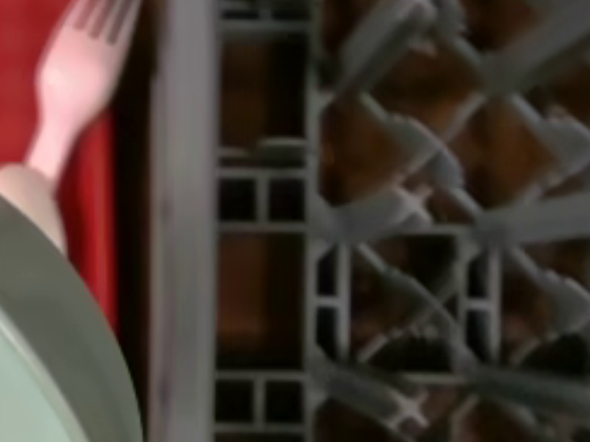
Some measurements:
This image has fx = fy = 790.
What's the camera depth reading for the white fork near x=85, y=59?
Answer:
26.8 cm
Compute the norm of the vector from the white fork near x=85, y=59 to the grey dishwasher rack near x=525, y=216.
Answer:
15.1 cm
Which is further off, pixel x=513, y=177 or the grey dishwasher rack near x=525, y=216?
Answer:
pixel x=513, y=177
